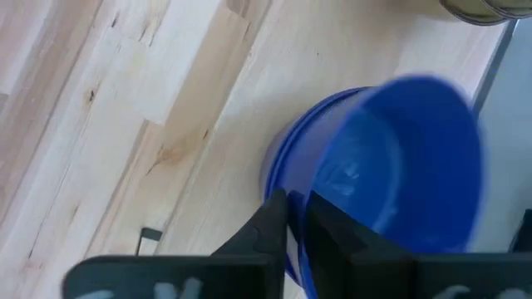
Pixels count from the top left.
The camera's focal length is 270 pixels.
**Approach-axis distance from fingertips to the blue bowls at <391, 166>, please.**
Around 5.2cm.

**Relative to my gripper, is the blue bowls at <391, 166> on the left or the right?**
Right.

